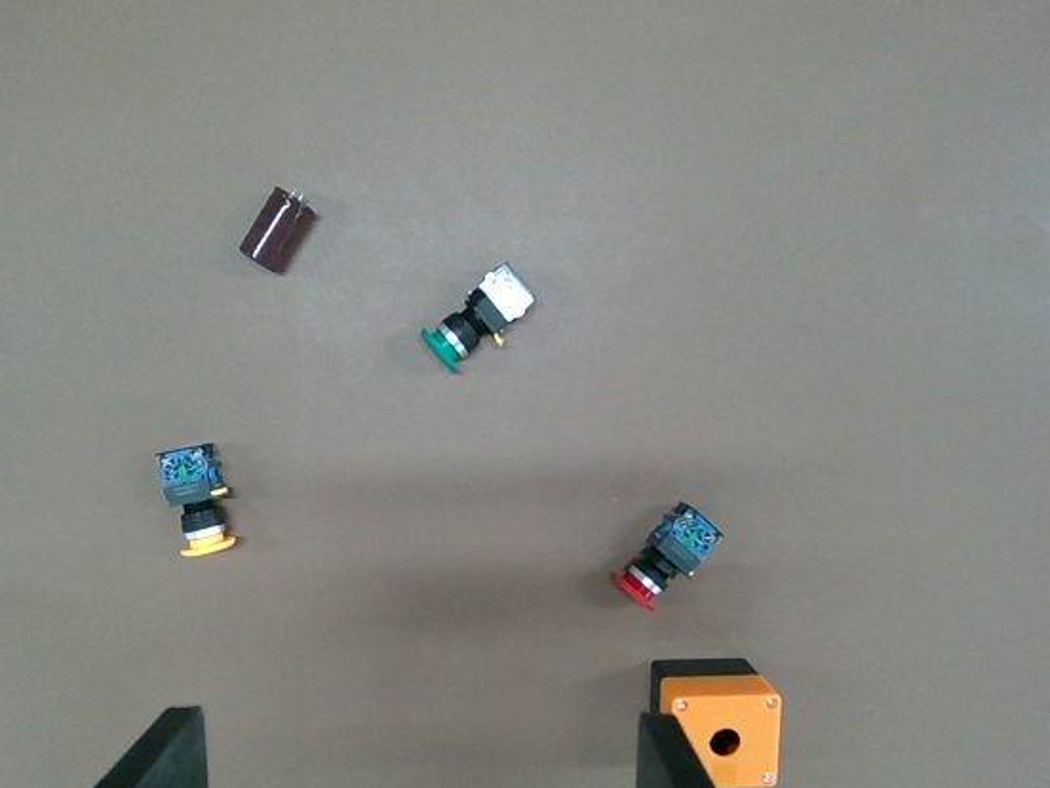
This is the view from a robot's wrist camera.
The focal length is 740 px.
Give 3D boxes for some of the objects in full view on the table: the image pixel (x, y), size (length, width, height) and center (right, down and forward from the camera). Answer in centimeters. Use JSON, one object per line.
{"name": "dark brown cylindrical capacitor", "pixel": [284, 219], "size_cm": [5.1, 3.1, 2.5], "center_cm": [-17.1, -11.3, 51.4]}

